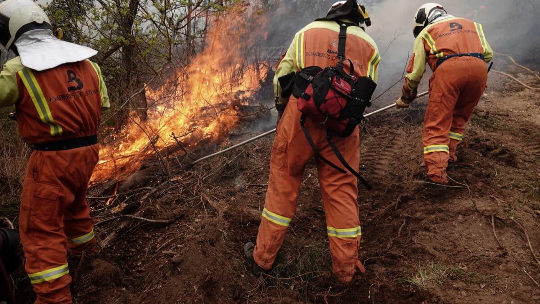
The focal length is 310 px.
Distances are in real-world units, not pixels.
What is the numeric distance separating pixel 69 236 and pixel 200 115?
3603 mm

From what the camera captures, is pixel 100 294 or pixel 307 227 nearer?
pixel 100 294

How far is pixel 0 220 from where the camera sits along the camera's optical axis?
10.0ft

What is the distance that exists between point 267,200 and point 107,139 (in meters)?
3.94

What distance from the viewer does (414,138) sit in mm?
5344

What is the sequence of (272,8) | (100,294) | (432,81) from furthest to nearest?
(272,8) → (432,81) → (100,294)

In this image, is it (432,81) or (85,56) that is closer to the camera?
(85,56)

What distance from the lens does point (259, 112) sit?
6.17 m

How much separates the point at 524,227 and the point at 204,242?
9.57 feet

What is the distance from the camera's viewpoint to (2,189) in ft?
11.4

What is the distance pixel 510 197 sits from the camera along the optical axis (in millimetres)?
3230

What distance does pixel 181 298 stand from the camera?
238 cm

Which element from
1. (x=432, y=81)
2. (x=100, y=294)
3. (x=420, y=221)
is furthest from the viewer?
(x=432, y=81)

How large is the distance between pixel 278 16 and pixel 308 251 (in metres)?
10.3

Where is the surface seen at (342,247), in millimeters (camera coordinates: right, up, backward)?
(579, -765, -2461)

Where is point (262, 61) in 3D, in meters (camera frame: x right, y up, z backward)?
(-0.22, 2.53, -8.55)

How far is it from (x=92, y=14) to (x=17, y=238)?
4940 mm

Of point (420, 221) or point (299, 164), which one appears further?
point (420, 221)

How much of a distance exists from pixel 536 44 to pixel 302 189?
1099cm

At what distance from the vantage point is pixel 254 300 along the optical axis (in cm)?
246

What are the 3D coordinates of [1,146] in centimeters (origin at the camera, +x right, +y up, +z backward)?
(-359, 7, -411)

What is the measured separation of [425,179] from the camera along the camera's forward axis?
12.7 feet

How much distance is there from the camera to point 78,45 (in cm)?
257
